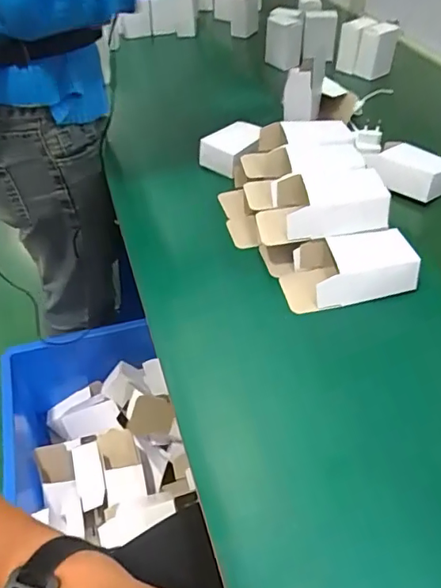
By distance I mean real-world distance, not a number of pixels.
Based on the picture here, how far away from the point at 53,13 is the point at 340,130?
1.256 ft

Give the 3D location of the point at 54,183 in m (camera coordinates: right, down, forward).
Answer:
(-0.255, -0.169, 0.791)

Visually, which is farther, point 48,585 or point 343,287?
point 343,287

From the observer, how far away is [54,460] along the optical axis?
97.4cm

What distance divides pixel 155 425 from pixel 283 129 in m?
0.546

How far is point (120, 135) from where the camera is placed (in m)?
1.399

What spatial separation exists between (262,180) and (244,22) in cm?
89.6

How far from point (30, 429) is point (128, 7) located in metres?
0.912

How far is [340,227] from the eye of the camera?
0.600 meters

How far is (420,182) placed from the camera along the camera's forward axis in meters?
0.694

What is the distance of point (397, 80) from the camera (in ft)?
3.535

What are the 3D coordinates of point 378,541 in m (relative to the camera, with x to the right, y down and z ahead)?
(0.193, 0.303, 0.631)

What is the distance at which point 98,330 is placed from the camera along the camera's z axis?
1102 mm

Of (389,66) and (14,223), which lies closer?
(14,223)

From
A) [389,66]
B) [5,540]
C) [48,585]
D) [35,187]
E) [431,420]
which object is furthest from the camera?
[389,66]

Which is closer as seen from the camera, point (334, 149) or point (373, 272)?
point (373, 272)

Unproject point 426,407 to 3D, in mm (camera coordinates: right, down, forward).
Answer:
(245, 136, 617)

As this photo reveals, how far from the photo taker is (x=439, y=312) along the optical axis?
0.596m

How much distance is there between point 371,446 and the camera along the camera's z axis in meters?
0.639

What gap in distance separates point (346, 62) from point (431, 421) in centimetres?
81.5

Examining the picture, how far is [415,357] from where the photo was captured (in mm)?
612

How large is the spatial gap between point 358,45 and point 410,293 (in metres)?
0.709

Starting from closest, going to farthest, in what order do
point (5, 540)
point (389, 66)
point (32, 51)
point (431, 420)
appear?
point (5, 540) < point (431, 420) < point (32, 51) < point (389, 66)
